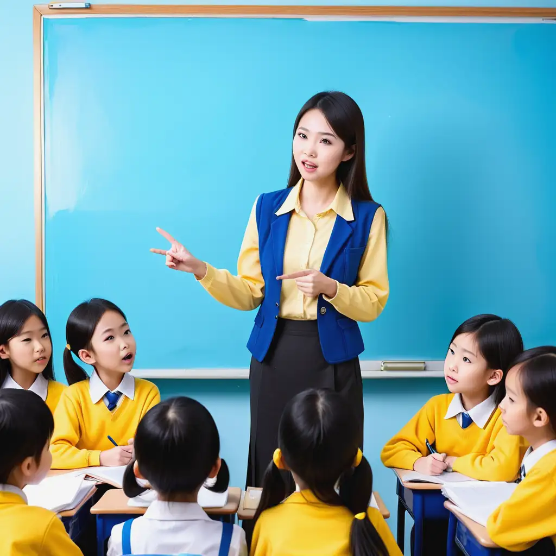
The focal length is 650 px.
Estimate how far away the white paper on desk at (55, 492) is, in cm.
161.3
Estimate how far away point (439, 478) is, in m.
1.788
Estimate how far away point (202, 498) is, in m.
1.548
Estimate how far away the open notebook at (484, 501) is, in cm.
159.6
